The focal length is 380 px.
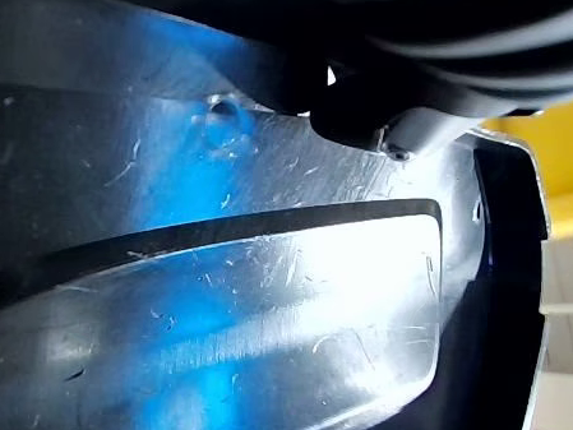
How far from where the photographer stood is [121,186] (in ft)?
0.272

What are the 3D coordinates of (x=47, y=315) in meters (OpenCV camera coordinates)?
(-0.050, 0.021, 0.078)

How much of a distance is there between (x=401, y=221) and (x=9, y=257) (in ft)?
0.388

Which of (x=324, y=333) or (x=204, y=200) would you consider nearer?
(x=204, y=200)

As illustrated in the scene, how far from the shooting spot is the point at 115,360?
0.089 meters

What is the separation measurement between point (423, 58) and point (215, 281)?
69mm

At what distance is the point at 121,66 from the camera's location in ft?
0.263

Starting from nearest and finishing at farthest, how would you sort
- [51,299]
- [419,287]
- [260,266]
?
[51,299] < [260,266] < [419,287]

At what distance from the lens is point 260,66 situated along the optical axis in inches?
3.60

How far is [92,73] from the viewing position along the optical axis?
8.1cm

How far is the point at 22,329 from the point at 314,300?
3.07 inches

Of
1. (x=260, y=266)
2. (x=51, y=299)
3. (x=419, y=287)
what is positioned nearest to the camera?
(x=51, y=299)

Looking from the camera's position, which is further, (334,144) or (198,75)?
(334,144)

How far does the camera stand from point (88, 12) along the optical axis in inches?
3.03

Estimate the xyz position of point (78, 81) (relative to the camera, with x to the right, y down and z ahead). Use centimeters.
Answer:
(-4.7, -3.0, 8.2)

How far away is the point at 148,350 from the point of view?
9.1 cm

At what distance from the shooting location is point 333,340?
0.128 metres

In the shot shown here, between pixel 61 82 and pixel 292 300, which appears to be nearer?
pixel 61 82

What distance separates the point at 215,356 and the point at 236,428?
0.081ft

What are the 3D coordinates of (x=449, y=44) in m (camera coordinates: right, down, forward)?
(0.029, -0.031, 0.070)

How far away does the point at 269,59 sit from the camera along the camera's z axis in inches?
3.61

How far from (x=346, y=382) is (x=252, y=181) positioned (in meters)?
0.076

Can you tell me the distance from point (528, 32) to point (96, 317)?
100 mm
